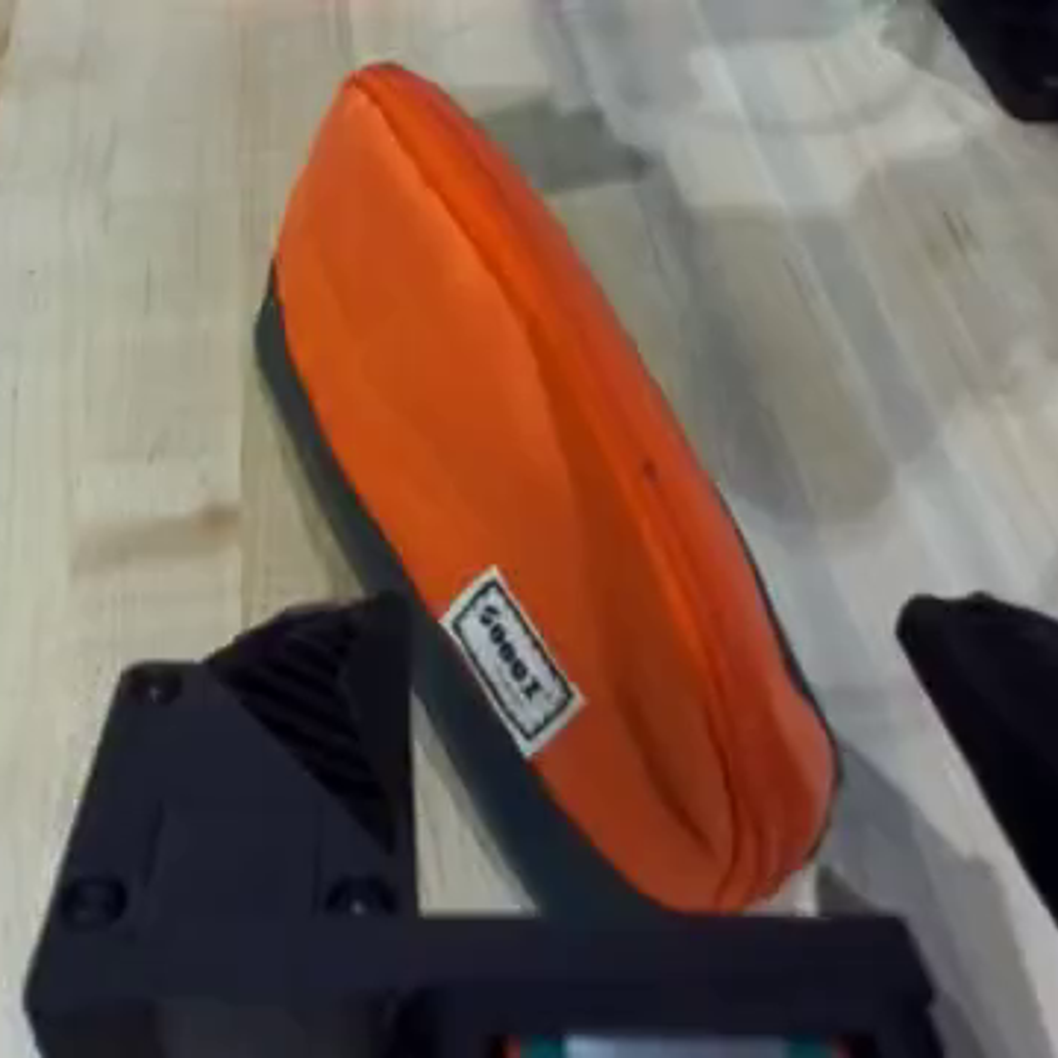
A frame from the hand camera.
[request] Give an estimate of the overall length of the small white label. Answer in millimetres. Return JSON.
[reply] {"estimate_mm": 36}
[request] Tell me the distance from the camera to the orange bag. Answer in millimetres. Return JSON.
[reply] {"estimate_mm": 216}
